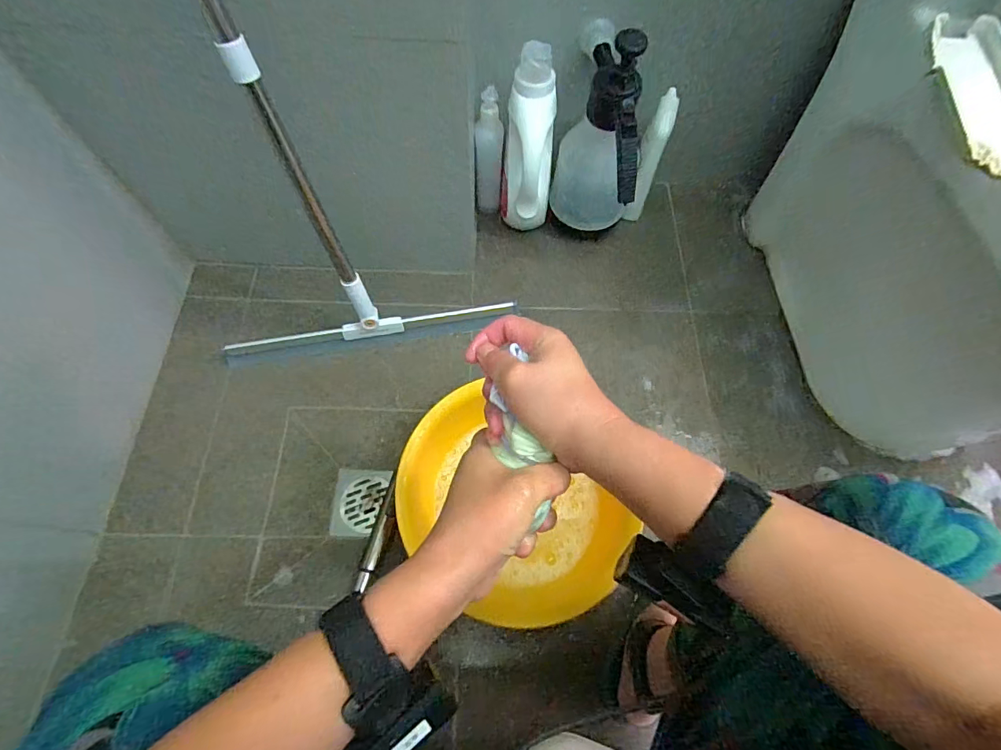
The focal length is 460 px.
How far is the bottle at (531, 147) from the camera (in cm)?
73.5
